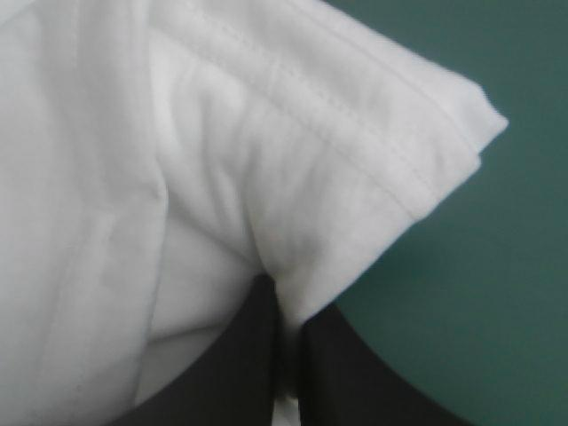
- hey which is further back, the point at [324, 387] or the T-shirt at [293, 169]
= T-shirt at [293, 169]
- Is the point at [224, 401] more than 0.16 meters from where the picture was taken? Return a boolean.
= False
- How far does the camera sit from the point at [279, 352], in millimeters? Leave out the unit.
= 105
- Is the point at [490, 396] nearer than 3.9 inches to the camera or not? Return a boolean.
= False
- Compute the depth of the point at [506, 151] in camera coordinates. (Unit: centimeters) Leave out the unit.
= 14.1
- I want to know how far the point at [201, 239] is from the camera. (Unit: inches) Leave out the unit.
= 5.0
